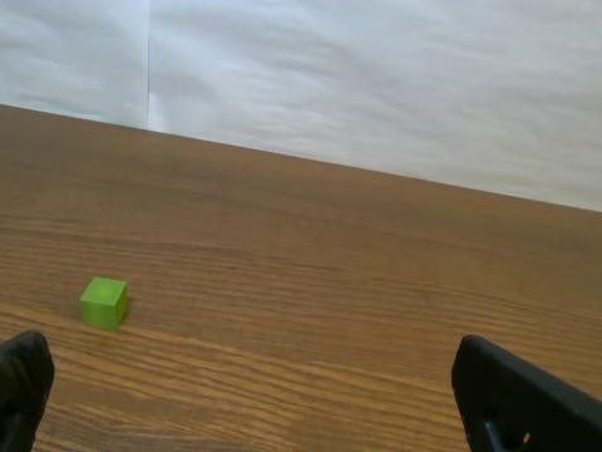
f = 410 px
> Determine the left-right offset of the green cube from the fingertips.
left: 0.112 m
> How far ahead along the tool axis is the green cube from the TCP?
around 0.167 m
